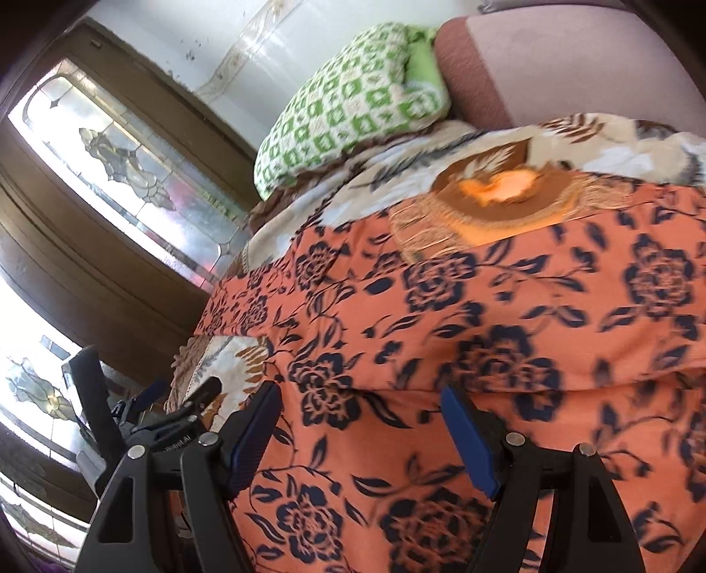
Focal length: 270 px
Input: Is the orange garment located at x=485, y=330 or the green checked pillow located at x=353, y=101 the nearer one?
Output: the orange garment
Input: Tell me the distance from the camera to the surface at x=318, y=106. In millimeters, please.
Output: 411 mm
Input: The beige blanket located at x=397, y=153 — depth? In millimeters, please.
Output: 396 mm
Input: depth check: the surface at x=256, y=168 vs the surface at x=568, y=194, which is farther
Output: the surface at x=256, y=168
